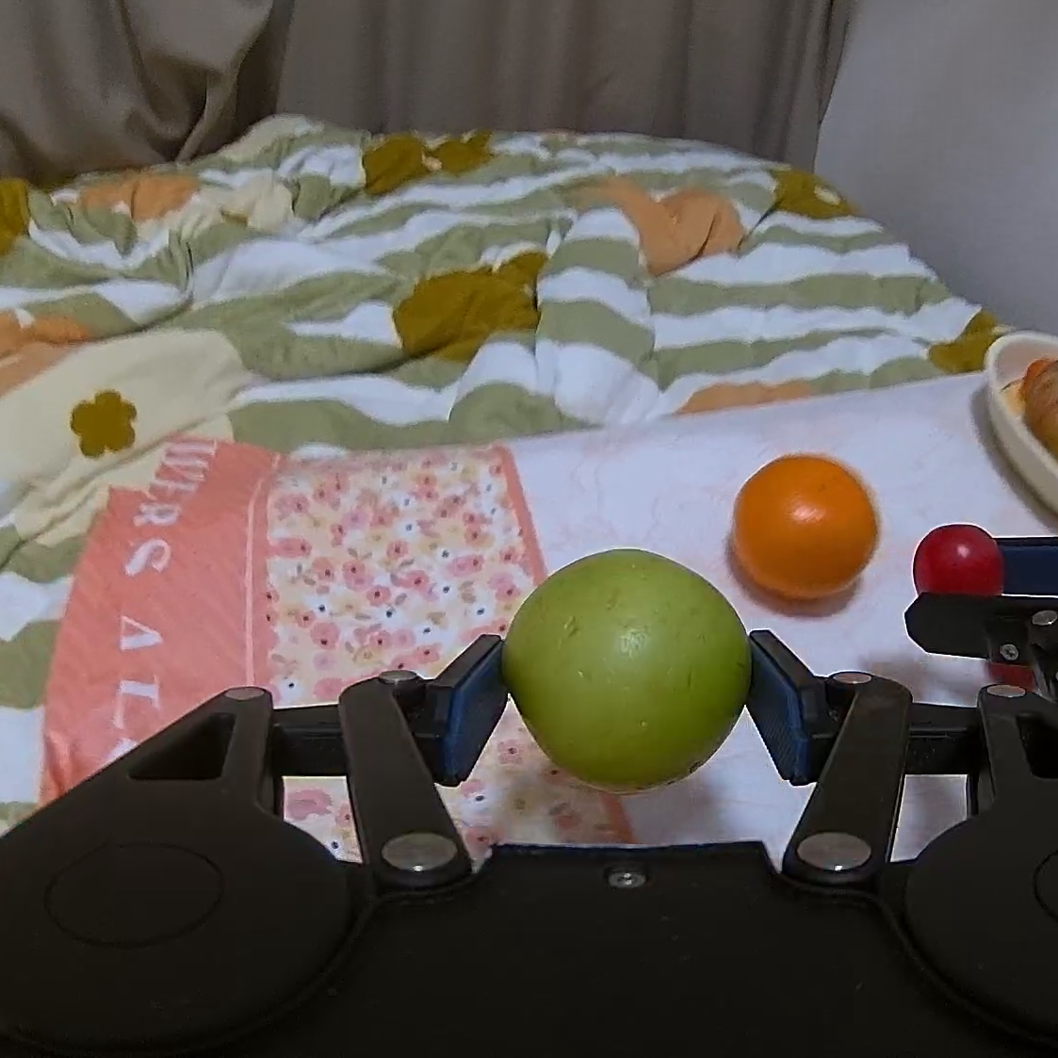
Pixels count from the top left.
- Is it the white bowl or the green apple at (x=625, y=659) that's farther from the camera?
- the white bowl
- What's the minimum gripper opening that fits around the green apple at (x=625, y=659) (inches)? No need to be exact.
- approximately 2 inches
